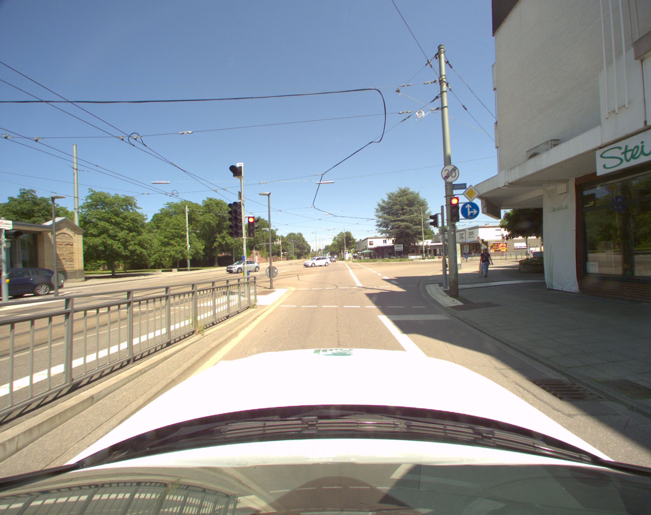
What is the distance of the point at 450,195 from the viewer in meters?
8.25

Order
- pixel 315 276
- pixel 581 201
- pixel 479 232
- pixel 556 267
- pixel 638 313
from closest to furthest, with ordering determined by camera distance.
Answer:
pixel 638 313
pixel 581 201
pixel 556 267
pixel 315 276
pixel 479 232

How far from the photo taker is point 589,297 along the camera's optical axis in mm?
6403

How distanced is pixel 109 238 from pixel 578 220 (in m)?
37.7

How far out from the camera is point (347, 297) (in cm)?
909

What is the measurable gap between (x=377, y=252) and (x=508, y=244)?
3327 cm

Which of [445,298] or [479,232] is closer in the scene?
[445,298]

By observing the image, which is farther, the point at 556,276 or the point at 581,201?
the point at 556,276

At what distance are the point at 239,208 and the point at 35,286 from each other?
12129 millimetres

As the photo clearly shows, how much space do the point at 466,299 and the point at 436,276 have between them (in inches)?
306

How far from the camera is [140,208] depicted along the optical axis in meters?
29.0

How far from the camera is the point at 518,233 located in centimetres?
1467

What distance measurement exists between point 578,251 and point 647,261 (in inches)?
50.2

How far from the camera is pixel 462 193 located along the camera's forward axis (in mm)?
8167

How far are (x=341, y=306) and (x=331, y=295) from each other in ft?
6.96

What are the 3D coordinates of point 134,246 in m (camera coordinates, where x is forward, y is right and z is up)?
(26.66, -21.37, 0.99)

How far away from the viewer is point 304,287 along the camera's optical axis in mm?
12388

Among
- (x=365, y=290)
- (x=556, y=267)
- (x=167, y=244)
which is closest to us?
(x=556, y=267)

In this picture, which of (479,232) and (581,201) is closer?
(581,201)

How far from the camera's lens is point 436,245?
70.5 m

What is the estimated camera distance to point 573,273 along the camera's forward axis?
7079mm

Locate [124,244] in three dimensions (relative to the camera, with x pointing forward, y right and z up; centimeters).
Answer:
(2554, -2158, 118)

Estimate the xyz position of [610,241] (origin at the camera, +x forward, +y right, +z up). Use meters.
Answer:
(6.43, 7.40, 0.38)
